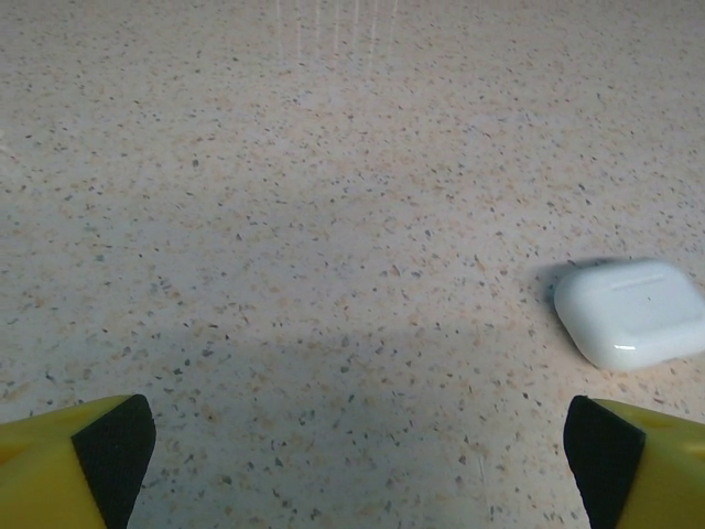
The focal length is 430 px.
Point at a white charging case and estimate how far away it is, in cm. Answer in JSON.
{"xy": [630, 312], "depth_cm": 16.8}
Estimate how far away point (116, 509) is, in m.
0.082
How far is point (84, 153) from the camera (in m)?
0.226
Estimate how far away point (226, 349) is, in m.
0.167
